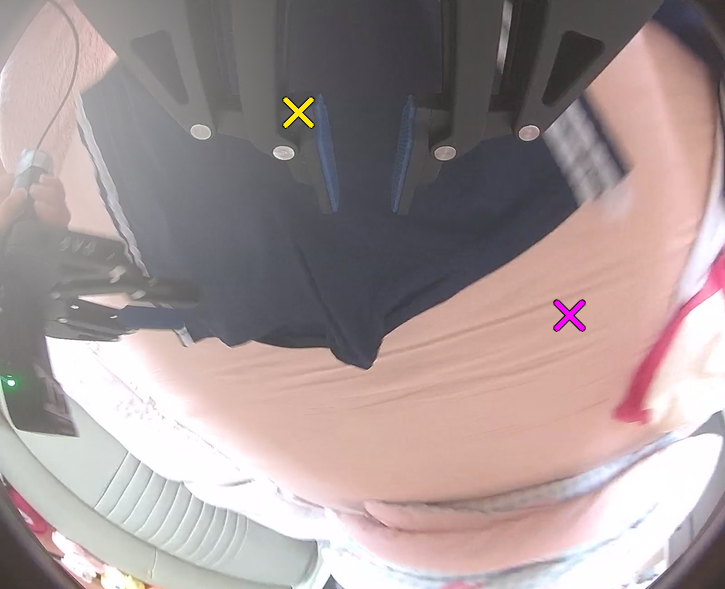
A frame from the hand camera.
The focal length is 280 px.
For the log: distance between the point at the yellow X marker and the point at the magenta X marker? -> about 23.7 centimetres
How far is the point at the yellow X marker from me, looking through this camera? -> about 6.2 centimetres
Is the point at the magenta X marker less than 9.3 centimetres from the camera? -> no
